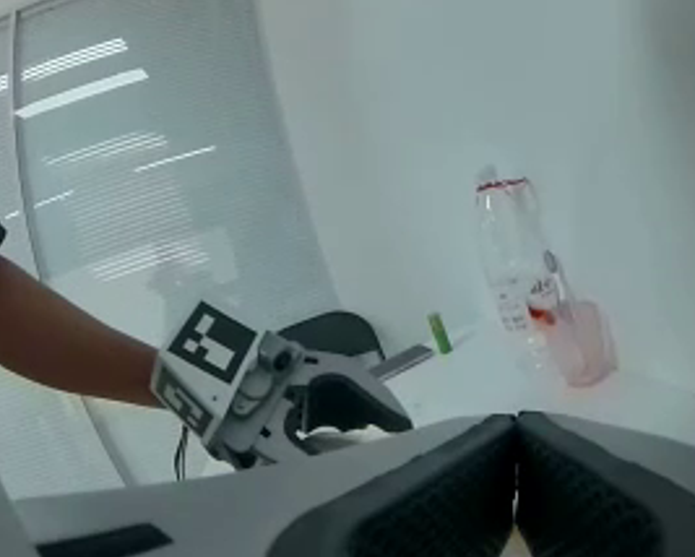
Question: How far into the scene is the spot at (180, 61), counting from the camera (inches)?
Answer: Around 59in

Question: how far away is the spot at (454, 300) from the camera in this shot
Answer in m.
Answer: Around 0.91m

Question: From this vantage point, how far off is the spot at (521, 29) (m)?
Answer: Around 0.37m

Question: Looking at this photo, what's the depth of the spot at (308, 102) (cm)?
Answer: Around 150cm

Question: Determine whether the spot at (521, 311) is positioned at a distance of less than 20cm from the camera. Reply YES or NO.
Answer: NO

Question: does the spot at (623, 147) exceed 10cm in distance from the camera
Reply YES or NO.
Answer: YES

